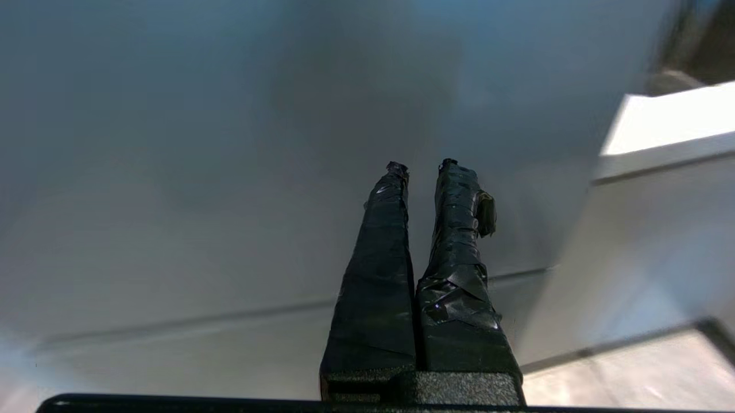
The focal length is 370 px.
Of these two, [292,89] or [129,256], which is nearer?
[292,89]

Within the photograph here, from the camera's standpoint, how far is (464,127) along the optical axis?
0.27m

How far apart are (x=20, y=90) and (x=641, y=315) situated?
3.853ft

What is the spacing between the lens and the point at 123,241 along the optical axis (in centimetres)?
29.4

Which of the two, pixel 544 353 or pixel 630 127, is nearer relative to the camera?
pixel 630 127

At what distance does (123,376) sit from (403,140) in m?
0.44

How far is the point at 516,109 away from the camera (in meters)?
0.26

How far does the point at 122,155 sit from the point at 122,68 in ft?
0.20

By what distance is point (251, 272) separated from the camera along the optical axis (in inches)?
13.62

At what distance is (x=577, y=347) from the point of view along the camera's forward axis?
99.5 centimetres

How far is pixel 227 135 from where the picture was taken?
0.24 metres

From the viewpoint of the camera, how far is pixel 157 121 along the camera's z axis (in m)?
0.23

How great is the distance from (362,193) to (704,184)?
0.59 meters

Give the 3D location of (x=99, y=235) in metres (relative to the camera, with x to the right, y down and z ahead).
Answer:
(-0.209, 0.018, 0.287)

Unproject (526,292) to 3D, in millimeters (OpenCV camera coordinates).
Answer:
(190, 97, 450)

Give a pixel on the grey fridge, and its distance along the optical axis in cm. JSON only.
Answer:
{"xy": [229, 143], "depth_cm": 24.9}

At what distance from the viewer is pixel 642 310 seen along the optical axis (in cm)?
90.0

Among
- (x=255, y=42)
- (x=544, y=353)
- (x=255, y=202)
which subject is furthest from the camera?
(x=544, y=353)
